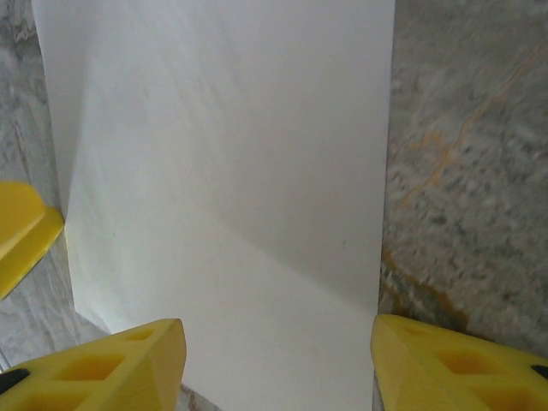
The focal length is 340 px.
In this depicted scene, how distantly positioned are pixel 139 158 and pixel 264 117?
0.075m

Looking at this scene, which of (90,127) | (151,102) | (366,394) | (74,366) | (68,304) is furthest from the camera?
(68,304)

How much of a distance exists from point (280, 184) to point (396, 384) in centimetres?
6.3

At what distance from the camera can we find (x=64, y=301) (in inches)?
9.49

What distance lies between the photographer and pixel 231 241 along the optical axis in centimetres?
12.5

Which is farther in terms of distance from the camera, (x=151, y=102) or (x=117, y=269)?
(x=117, y=269)

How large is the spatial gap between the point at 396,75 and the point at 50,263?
26.7 centimetres

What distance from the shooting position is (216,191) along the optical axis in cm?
12.6

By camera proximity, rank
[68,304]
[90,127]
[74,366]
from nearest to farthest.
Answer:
[74,366] → [90,127] → [68,304]

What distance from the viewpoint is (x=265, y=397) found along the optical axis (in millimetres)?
128

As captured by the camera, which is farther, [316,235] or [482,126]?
[316,235]

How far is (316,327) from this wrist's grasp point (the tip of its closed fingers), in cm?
1.9

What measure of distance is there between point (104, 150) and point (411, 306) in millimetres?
160

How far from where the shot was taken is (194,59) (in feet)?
0.403

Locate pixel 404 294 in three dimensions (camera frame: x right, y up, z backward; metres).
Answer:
(0.034, -0.023, -0.088)

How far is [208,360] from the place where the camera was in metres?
0.146

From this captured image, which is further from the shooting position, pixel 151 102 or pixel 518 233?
pixel 151 102

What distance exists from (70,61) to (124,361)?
0.178 meters

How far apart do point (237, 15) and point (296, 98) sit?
0.036 meters

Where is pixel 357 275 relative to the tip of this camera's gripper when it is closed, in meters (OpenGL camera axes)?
(0.023, 0.016, -0.003)

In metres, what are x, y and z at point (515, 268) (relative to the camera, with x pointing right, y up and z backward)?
(0.053, -0.014, -0.072)

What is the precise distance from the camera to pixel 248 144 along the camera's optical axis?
0.113 m

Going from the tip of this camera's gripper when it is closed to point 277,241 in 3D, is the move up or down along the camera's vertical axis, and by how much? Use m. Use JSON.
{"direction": "up", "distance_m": 0.024}

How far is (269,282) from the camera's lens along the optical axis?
117 mm

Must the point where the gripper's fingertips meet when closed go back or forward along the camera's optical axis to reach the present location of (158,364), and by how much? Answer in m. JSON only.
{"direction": "back", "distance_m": 0.019}

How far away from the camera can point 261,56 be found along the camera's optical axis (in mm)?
105

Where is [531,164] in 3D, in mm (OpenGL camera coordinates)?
(53, 8, -68)
